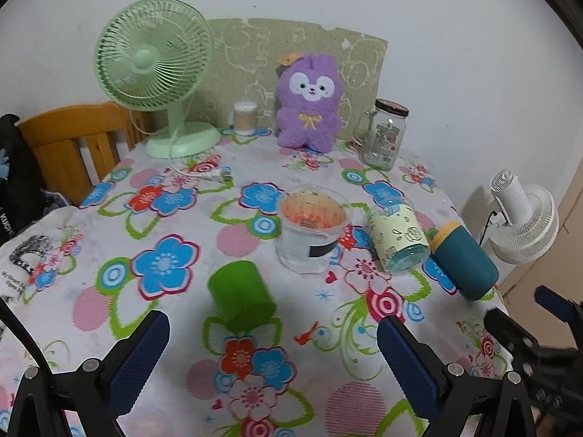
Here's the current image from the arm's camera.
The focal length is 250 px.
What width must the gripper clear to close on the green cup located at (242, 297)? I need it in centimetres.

I'd estimate 4.7 centimetres.

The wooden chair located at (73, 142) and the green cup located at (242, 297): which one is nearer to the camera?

Going with the green cup.

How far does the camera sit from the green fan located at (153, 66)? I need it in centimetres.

Estimated at 28.5 centimetres.

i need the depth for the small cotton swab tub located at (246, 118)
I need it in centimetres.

It's about 51.5 centimetres away.

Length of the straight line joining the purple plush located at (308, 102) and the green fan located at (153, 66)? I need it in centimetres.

They're about 30.0 centimetres apart.

